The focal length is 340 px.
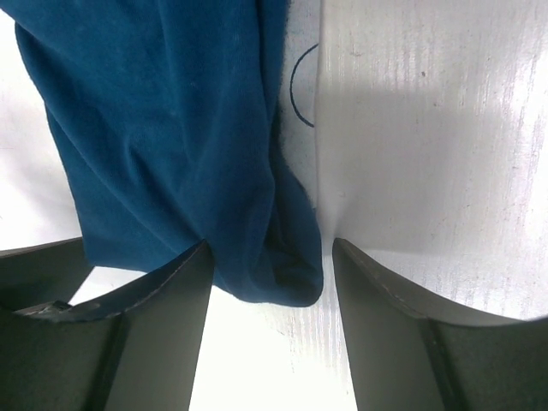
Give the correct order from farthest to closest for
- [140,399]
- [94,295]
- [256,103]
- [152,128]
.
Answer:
1. [94,295]
2. [152,128]
3. [256,103]
4. [140,399]

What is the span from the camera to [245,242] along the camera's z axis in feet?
0.443

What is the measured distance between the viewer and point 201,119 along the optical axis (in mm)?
127

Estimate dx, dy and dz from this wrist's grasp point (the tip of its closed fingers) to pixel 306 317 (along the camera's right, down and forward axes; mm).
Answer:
(18, 40, 29)

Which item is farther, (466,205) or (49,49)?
(49,49)

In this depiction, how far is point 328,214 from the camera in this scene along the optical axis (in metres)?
0.149

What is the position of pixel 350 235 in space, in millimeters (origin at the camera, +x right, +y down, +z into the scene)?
(33, 11, 148)

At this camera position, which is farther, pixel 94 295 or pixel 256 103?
pixel 94 295

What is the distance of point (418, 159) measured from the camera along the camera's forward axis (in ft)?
0.403

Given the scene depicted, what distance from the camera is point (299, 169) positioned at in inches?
5.58

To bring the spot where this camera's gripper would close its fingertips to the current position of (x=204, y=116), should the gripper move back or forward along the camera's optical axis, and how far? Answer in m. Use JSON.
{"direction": "back", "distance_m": 0.023}

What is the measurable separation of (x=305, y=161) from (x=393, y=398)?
0.298 ft

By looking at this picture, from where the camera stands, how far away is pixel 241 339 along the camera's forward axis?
211 mm

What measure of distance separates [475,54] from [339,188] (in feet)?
0.216

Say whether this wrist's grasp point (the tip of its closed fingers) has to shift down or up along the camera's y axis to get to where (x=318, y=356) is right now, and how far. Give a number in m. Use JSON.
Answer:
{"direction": "down", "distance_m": 0.064}

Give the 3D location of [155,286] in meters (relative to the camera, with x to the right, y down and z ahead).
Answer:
(-0.033, 0.021, 0.090)

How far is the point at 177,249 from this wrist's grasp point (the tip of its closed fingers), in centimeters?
4.7

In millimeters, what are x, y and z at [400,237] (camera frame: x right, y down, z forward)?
(52, 11, 138)

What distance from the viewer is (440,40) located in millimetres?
106

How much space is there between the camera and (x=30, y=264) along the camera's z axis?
0.192 meters

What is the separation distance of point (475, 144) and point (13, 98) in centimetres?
27.7

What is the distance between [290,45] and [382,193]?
67mm

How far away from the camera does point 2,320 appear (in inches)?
1.57

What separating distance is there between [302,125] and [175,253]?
0.087 metres

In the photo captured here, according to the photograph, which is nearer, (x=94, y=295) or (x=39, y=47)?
(x=39, y=47)

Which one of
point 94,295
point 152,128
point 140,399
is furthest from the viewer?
point 94,295

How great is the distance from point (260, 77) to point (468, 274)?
109mm
